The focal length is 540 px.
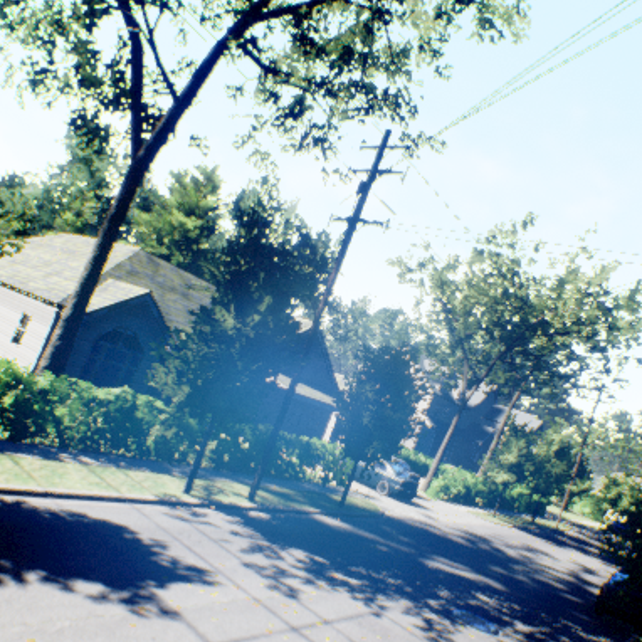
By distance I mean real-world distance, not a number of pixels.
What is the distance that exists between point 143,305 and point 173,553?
16.9 m

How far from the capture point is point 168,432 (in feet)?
45.2

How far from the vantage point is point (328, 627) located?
8.98m

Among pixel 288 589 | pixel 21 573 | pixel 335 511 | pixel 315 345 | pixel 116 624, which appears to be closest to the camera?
pixel 116 624

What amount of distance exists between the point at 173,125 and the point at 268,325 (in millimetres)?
7768

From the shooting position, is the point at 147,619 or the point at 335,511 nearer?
the point at 147,619

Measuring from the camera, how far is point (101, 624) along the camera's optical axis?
6891mm

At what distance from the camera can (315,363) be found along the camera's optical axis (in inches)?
1422

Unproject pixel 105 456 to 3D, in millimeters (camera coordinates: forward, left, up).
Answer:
(14949, 5880, -3798)

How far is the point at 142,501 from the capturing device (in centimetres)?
1238

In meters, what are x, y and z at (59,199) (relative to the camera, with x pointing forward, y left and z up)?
(82.69, 37.89, 17.27)

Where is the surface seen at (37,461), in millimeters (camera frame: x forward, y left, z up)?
(12469, 6392, -3263)

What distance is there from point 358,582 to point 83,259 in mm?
24801

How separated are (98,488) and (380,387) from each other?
1018 cm

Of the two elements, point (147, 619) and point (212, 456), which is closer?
point (147, 619)

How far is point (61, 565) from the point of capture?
8138 mm

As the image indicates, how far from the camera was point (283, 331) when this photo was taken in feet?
47.4

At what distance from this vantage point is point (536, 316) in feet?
105

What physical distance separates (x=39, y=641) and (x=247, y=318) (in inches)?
338

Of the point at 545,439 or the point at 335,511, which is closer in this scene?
the point at 335,511

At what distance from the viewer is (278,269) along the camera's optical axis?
46.8ft

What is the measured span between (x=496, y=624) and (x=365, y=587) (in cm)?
346

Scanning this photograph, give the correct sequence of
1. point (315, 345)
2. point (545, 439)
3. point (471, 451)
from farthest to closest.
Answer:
point (471, 451) → point (545, 439) → point (315, 345)
